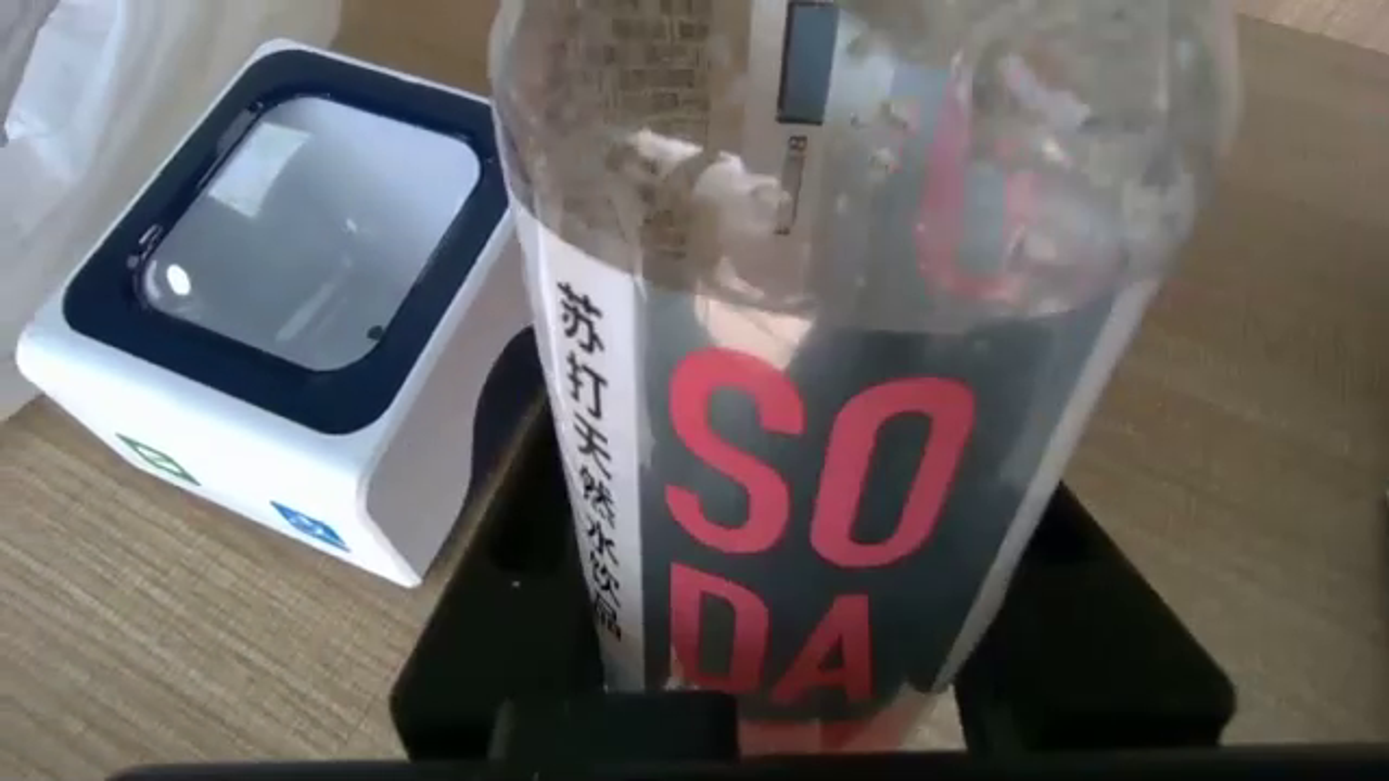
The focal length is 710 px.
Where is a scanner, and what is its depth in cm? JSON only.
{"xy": [285, 413], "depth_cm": 14.1}
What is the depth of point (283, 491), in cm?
15.2
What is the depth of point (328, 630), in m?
0.18
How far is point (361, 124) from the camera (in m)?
0.18
